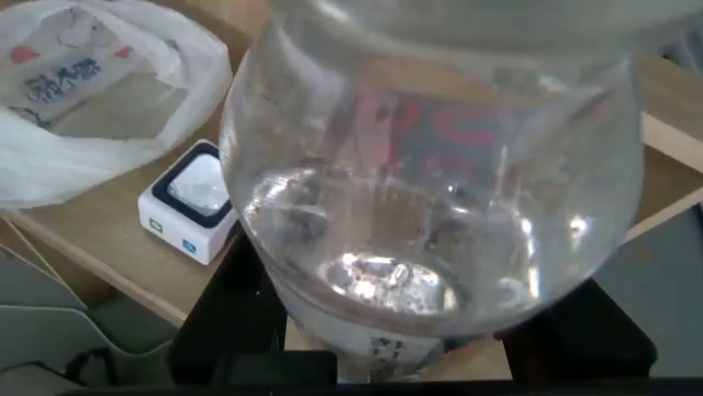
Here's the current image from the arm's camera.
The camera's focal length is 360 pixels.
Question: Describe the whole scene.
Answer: A large see-through container fills much of the view, with black gripper parts on both sides of its lower end. Behind it is a light brown wooden surface with a small white box that has a dark-framed top, and a crumpled white plastic bag. Grey areas can be seen beyond the edges of the wood.

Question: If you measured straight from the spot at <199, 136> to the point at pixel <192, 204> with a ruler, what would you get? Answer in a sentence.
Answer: In the real scene, the spot at <199, 136> and the point at pixel <192, 204> are separated by 14.0 centimetres, point to point.

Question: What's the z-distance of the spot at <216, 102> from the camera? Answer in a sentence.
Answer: The camera is separated from the spot at <216, 102> by 53.1 centimetres.

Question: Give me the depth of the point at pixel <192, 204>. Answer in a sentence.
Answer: The distance from the camera to the point at pixel <192, 204> is 41.7 centimetres.

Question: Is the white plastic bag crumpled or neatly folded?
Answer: It is crumpled.

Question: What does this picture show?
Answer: A clear container is held between black gripper jaws above a wooden surface, with a small white device and a white plastic bag nearby.

